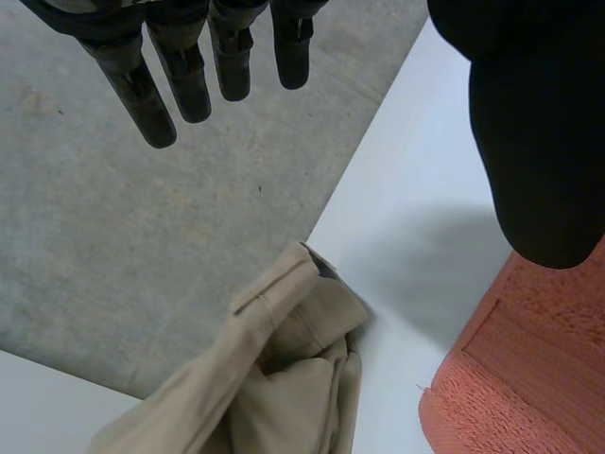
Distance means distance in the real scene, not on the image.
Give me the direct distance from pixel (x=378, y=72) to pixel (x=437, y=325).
Estimated: 17.7 in.
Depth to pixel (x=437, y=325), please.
That's 8.6 in.
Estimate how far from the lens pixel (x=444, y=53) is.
Maybe 16.5 in.
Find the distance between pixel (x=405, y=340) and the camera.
Close to 9.3 in.
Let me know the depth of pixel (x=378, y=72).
Approximately 21.9 in.
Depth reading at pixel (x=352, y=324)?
I'd estimate 10.4 in.
